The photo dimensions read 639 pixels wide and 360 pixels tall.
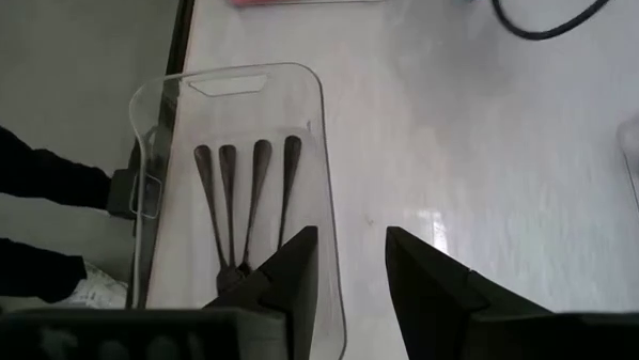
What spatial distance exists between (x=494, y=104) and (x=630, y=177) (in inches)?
6.29

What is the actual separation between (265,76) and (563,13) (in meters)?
0.38

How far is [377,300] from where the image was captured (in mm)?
344

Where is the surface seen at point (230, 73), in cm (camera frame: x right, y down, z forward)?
(-11.0, -13.2, 42.7)

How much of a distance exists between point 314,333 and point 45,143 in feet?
5.13

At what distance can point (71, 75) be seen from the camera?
147.9 centimetres

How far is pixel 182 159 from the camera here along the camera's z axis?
1.310 feet

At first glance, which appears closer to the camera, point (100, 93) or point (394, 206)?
point (394, 206)

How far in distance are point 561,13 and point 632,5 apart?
8.4 cm

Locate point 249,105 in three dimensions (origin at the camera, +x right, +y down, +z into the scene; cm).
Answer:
(-8.4, -8.9, 41.4)

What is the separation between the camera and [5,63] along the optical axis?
59.11 inches

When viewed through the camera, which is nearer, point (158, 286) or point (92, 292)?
point (158, 286)

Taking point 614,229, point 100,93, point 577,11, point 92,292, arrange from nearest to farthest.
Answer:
point 614,229
point 577,11
point 92,292
point 100,93

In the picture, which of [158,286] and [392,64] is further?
[392,64]

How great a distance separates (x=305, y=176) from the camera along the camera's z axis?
1.264ft

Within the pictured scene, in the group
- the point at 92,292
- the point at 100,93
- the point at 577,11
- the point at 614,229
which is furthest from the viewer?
the point at 100,93

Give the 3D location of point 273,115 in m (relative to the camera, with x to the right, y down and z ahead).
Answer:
(-0.055, -0.075, 0.409)

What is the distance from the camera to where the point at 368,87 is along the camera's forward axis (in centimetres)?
41.4

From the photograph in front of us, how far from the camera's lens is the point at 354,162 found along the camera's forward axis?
15.28 inches

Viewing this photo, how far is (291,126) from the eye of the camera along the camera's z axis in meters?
0.40

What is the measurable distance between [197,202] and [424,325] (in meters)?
0.35

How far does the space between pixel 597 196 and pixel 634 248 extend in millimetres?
60

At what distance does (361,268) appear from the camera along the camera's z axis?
13.94 inches
